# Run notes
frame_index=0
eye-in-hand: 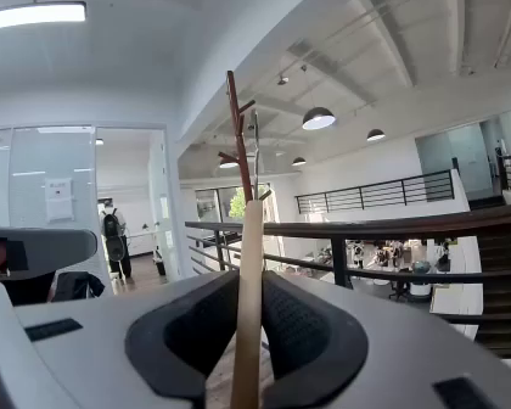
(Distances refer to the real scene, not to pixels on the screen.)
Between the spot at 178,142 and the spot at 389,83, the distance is 5.38 m.
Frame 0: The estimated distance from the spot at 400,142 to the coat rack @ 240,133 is 5.99 m.
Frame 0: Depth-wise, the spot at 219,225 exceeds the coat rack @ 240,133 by 1.15 m.
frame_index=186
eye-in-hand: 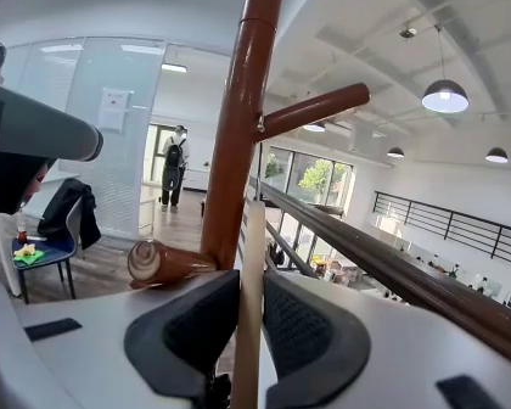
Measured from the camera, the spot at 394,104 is 3.48 m away.
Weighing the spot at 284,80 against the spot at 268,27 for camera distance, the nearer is the spot at 268,27.
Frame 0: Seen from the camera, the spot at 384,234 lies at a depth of 0.64 m.
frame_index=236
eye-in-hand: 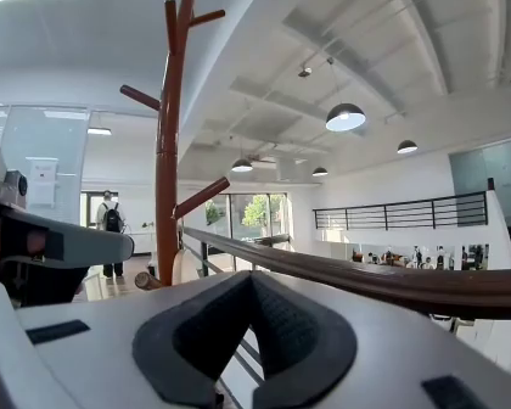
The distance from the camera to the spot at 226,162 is 5.60 m.
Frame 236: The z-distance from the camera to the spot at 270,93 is 3.28 m.
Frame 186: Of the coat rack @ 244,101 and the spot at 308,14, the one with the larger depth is the spot at 308,14.
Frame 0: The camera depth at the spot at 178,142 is 2.42 m.
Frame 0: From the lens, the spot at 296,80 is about 3.37 m away.
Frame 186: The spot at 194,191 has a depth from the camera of 4.68 m.
